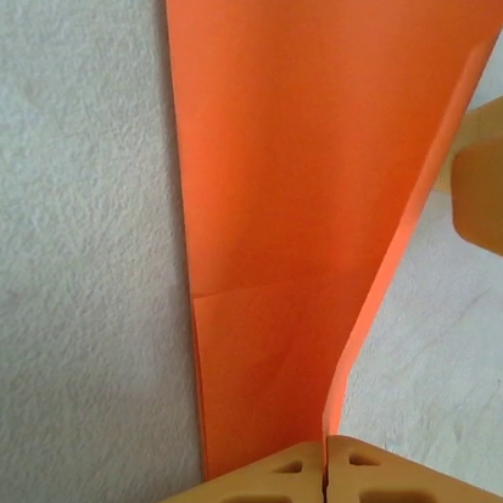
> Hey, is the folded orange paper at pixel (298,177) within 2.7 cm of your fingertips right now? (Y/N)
N
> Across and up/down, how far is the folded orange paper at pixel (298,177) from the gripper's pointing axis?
0.5 cm left, 5.0 cm up
